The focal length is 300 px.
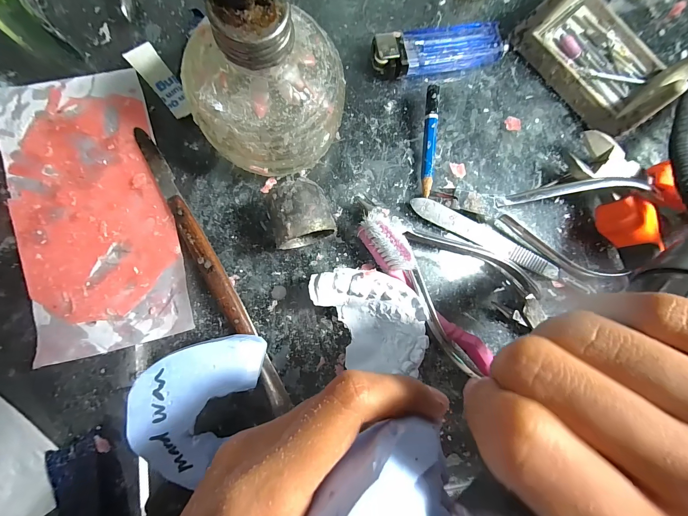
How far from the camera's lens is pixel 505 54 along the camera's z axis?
201mm

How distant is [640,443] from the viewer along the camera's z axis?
6.4cm

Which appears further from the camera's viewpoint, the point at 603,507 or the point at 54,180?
the point at 54,180

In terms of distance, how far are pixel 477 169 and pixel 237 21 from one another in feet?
0.50

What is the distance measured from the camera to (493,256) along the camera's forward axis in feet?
0.61

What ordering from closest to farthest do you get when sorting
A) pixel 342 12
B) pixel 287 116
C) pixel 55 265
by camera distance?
pixel 287 116 < pixel 55 265 < pixel 342 12

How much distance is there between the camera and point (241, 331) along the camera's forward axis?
0.516 ft

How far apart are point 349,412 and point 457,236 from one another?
0.13 metres

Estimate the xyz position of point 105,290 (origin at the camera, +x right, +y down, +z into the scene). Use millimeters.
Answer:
(-124, 17, 155)

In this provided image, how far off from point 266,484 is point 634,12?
36.4cm

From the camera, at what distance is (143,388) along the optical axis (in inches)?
5.22

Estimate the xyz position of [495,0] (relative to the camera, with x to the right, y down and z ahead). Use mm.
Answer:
(103, -176, 204)

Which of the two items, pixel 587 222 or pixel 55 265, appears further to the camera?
pixel 587 222

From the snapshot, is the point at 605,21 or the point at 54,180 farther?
the point at 605,21

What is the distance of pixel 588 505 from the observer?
2.37 inches

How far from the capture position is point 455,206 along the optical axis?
179 millimetres

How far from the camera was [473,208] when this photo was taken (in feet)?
0.58

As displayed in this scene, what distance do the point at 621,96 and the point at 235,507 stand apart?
29.8cm

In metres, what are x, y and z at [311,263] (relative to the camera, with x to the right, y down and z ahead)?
(-0.019, 0.003, 0.173)

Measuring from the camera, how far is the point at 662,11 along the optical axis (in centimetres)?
21.7

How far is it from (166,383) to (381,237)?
0.12 meters

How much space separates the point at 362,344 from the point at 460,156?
0.432 feet

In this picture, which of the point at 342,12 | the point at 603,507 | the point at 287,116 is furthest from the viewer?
the point at 342,12
